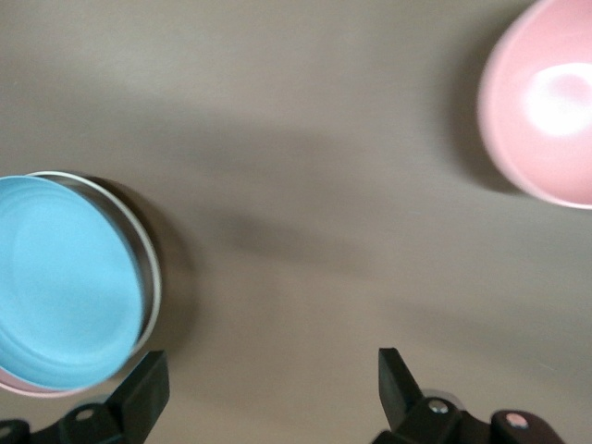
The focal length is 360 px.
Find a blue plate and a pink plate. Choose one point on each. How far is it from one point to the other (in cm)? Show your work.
Blue plate: at (70, 282), depth ≈ 33.8 cm
Pink plate: at (535, 94), depth ≈ 24.5 cm
Gap across the image ≈ 40.7 cm
Depth gap = 33.8 - 24.5 = 9.3 cm
Distance = √(gap across the image² + depth gap²) = √(40.7² + 9.3²) = 41.7 cm
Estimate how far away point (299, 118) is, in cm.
29.3
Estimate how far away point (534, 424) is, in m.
0.093
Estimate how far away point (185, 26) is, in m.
0.295
